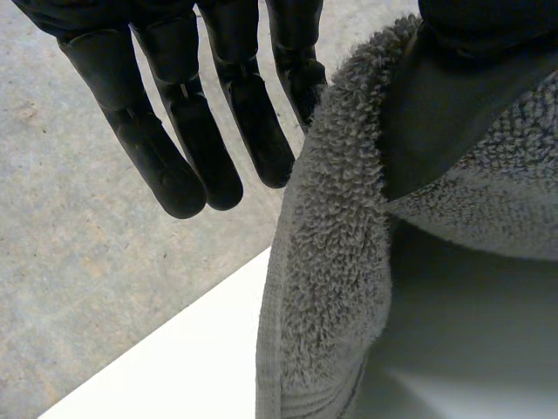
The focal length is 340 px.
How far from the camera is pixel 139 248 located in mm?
594

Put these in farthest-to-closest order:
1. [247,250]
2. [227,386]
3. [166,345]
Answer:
1. [247,250]
2. [166,345]
3. [227,386]

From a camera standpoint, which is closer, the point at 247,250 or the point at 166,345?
the point at 166,345

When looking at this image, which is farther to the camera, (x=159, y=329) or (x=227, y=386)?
(x=159, y=329)

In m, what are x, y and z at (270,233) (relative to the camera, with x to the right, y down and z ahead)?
(-0.018, 0.041, 0.671)

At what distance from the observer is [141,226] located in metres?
0.593

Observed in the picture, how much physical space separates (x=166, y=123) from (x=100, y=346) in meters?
0.399

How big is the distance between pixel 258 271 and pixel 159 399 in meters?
0.247

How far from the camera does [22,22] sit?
52.7 centimetres

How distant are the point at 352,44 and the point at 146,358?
703 mm

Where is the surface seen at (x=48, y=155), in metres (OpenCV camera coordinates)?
(-0.371, -0.091, 0.544)

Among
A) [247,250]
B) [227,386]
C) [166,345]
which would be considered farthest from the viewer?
[247,250]

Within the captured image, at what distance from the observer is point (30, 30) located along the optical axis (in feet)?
1.740

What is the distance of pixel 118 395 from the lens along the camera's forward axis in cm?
46.6

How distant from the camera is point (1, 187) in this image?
526 mm

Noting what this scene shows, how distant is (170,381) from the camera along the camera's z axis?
16.71 inches

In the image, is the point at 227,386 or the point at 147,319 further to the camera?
the point at 147,319

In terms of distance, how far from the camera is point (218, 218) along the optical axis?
2.087 feet

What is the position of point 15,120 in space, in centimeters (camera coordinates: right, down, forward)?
(-41.2, -14.4, 52.8)

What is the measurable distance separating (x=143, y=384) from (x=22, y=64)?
0.516 metres

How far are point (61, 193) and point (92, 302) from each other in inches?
7.41

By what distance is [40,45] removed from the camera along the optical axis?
53.5cm

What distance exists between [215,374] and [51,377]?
36.2 centimetres
